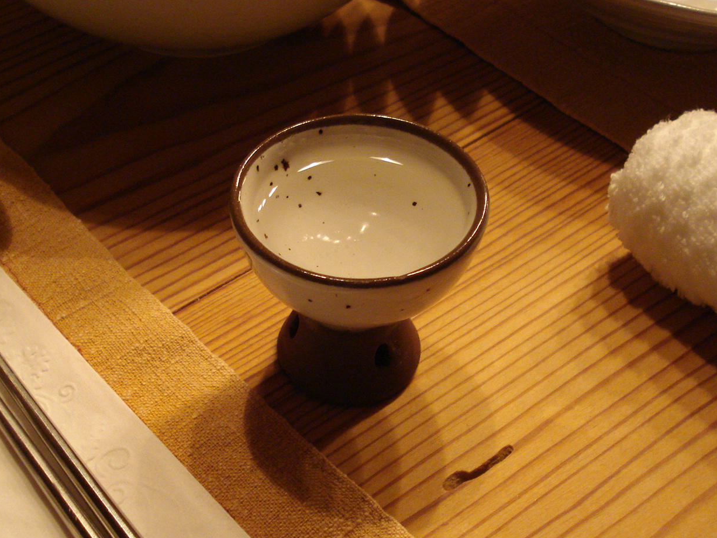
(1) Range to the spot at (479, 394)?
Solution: 26 centimeters
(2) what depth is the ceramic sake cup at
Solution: 24 centimeters
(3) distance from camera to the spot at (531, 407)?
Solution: 25 centimeters
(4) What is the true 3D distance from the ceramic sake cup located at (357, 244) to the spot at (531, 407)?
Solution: 7 centimeters
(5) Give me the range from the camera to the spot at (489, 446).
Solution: 24 centimeters
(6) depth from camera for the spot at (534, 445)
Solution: 24 centimeters
